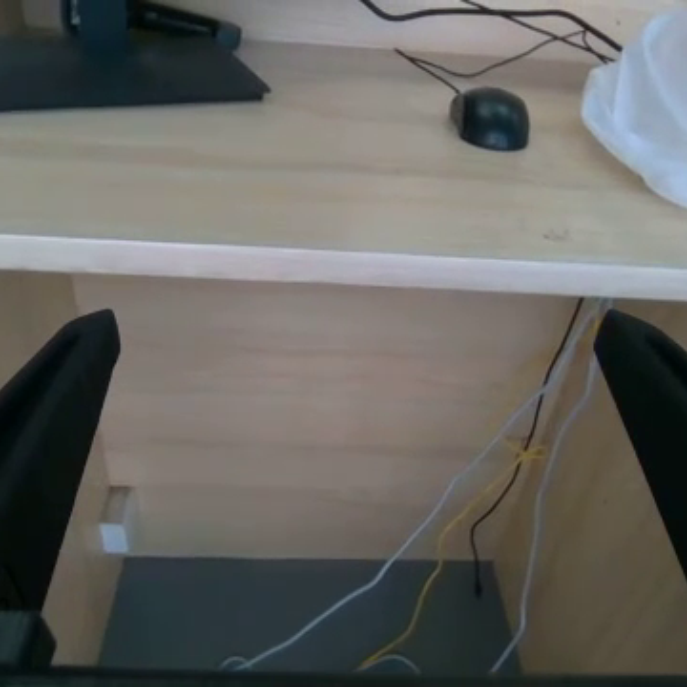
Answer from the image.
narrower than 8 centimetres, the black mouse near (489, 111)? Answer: yes
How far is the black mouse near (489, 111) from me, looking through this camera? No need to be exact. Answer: Depth: 18 inches.
